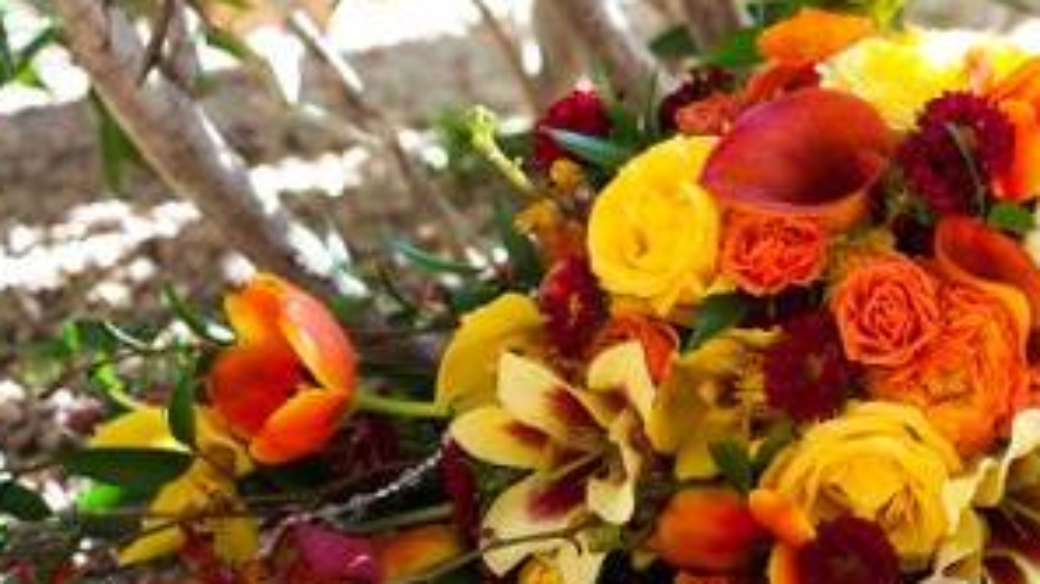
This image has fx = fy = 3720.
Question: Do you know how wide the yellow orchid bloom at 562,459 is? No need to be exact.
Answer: approx. 0.1m

